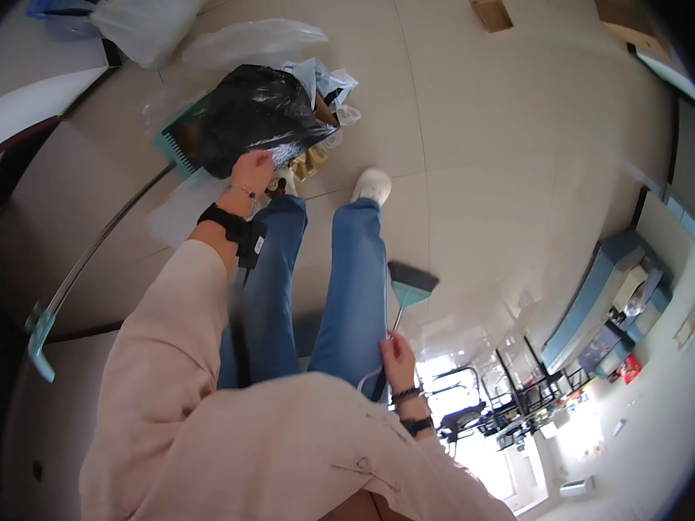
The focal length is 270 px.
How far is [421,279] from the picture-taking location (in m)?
1.200

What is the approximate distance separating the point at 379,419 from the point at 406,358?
216 mm

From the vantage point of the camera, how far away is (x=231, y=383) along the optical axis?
14.18 inches

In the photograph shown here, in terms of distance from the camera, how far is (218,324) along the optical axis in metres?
0.241

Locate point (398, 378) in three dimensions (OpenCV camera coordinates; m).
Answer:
(0.089, 0.198, 0.413)

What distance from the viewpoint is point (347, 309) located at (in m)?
0.530

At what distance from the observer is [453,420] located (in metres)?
1.654

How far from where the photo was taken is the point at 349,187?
91.0 centimetres

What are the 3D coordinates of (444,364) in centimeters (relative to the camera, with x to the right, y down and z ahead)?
(91.9, 95.6, 223.0)

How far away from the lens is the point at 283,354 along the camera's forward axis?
48.2 centimetres

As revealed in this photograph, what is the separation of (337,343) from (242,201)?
0.321 m

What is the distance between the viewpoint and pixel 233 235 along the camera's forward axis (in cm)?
30.4

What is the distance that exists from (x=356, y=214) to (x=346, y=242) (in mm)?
127

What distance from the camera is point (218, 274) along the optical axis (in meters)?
0.264

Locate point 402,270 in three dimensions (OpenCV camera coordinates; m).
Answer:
(0.238, 0.042, 1.144)

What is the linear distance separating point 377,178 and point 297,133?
319mm
